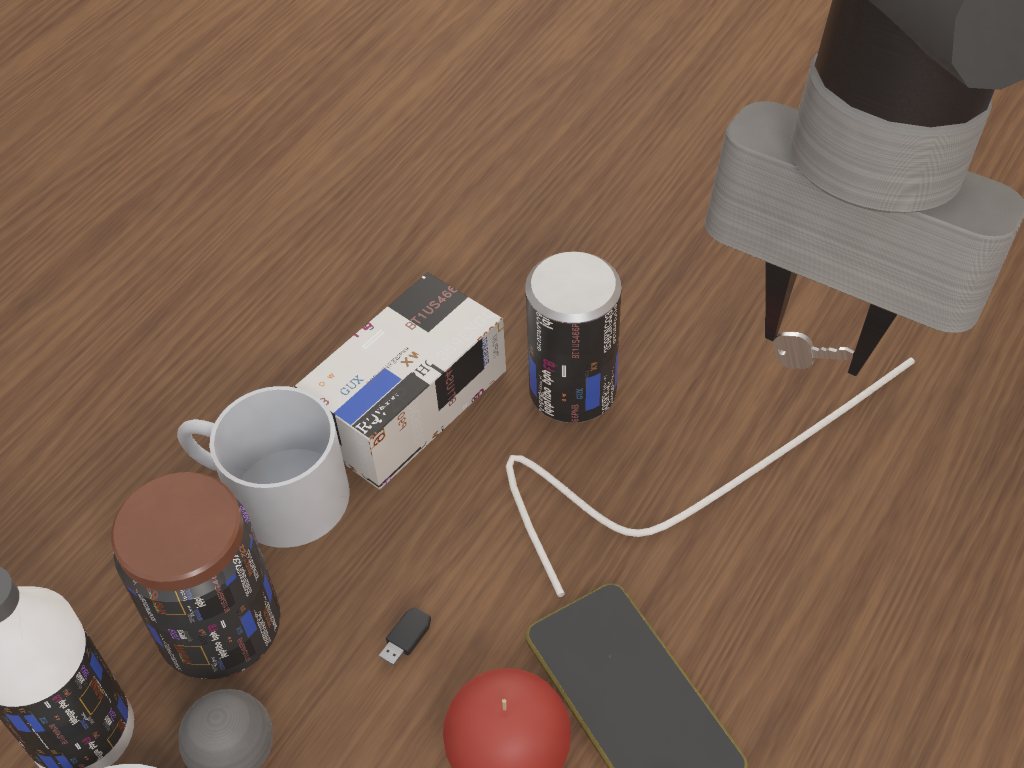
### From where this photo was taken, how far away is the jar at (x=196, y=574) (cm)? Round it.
About 77 centimetres from the camera.

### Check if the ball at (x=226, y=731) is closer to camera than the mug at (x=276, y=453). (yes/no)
yes

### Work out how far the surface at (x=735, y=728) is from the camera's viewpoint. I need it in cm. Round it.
Estimated at 83 centimetres.

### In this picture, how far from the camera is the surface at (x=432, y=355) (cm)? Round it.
I'd estimate 95 centimetres.

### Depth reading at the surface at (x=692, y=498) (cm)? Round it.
94 centimetres, roughly.

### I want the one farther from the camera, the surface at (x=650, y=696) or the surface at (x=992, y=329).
the surface at (x=992, y=329)

